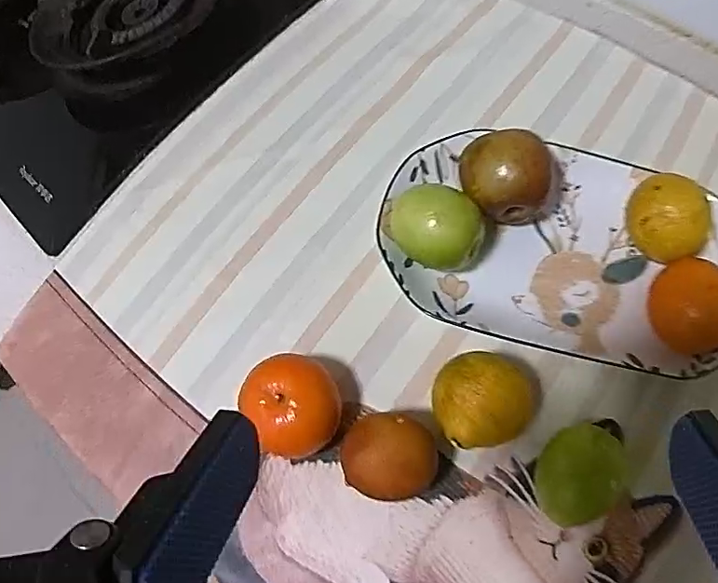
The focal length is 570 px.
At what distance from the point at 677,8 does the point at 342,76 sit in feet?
1.018

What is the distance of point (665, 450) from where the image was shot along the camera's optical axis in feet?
1.070

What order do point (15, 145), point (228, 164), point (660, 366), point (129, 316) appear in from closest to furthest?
point (660, 366) → point (129, 316) → point (228, 164) → point (15, 145)

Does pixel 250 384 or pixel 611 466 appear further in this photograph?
pixel 250 384

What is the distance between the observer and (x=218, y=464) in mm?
100

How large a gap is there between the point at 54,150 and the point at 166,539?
522 millimetres

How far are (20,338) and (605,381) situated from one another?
45.3 centimetres

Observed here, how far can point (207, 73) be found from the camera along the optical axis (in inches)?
19.81

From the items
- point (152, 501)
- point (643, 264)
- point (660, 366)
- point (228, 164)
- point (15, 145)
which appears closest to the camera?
point (152, 501)

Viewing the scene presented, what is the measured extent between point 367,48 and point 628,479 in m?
0.421

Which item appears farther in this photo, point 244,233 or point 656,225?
point 244,233

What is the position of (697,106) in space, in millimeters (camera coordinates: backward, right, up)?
(-432, 303, 168)

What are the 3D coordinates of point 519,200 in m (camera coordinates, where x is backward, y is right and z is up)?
(-0.357, 0.103, 0.059)

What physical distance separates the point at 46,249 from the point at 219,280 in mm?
176

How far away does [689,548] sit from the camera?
0.297 metres

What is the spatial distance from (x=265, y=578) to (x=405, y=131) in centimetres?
34.9

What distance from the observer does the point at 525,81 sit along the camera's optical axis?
462 millimetres

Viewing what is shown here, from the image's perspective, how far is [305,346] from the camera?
0.389 metres

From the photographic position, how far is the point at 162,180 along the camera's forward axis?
46.2 centimetres

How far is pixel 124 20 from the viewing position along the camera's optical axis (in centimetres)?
53.8

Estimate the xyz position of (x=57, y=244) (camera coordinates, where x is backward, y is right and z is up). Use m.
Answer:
(-0.446, -0.264, 0.036)

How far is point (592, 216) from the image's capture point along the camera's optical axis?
39.3 cm

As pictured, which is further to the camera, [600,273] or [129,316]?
[129,316]
